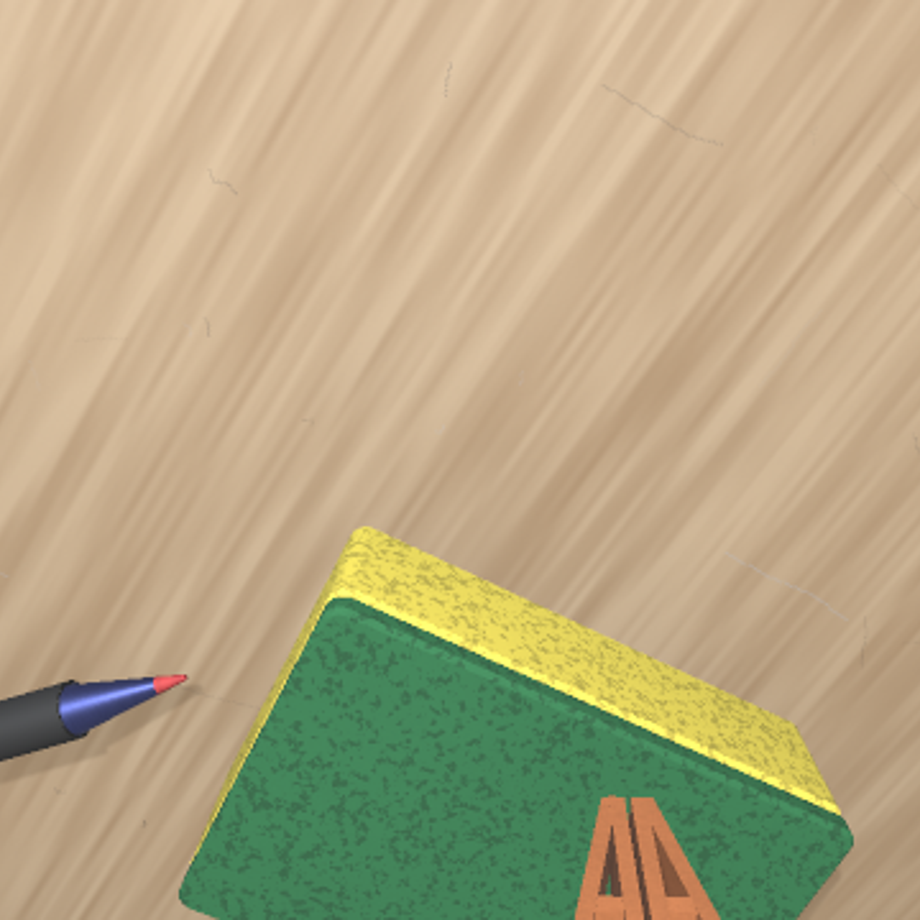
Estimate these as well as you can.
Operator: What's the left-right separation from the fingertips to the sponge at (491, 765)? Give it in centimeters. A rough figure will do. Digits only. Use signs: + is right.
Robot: -2
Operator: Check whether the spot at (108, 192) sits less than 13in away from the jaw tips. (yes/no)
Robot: Yes.
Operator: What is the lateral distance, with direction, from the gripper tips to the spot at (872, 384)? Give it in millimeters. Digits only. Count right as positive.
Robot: +53
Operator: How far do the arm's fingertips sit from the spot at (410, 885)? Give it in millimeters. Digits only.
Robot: 51
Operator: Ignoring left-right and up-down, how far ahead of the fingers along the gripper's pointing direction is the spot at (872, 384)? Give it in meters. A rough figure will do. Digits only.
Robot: 0.06
